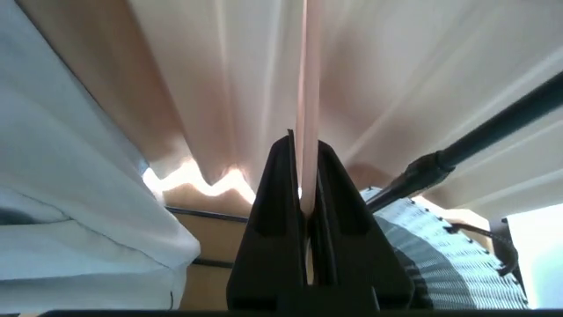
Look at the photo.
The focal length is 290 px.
What's the as-the-crow-flies distance from the spot at (x=248, y=193) to the spot at (x=394, y=33)? [mm]
738 mm
If I drew a straight line from the spot at (x=352, y=109) to the spot at (x=219, y=255), how long would it be? [mm]
661 mm
Report the depth value at the spot at (x=394, y=33). [mm]
436 mm
